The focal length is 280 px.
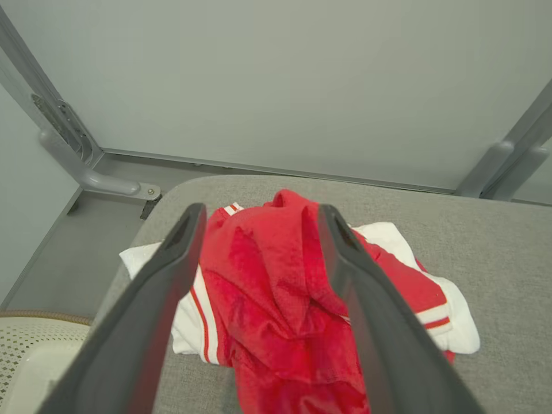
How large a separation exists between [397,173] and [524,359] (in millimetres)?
488

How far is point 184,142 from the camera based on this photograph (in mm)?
707

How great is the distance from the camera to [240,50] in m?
0.487

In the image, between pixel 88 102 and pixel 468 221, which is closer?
pixel 468 221

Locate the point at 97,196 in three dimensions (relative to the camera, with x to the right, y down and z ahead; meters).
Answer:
(-0.462, -0.026, 0.686)

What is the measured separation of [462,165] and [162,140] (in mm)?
707

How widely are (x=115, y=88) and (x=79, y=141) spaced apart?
0.226 metres

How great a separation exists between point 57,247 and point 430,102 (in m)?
0.833

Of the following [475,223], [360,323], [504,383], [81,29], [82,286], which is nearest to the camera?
[360,323]

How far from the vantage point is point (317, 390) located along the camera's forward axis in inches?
7.03

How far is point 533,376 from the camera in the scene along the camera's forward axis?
213 millimetres

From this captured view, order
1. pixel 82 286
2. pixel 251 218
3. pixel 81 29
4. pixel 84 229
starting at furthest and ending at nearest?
pixel 84 229 > pixel 82 286 > pixel 81 29 > pixel 251 218

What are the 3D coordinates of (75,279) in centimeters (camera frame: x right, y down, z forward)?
(-43.7, 15.9, 57.3)

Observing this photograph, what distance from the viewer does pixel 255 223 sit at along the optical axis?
18.1cm

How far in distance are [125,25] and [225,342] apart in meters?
0.573

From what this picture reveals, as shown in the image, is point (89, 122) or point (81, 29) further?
point (89, 122)

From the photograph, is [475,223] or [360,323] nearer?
[360,323]

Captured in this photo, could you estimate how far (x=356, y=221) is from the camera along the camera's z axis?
0.294 meters

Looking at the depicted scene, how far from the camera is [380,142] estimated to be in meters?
0.597

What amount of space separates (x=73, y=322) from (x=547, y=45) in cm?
82.8

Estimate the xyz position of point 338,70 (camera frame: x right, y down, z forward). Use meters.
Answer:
(0.109, -0.239, 0.487)

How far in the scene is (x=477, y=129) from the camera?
534 mm

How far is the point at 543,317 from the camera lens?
0.238 meters
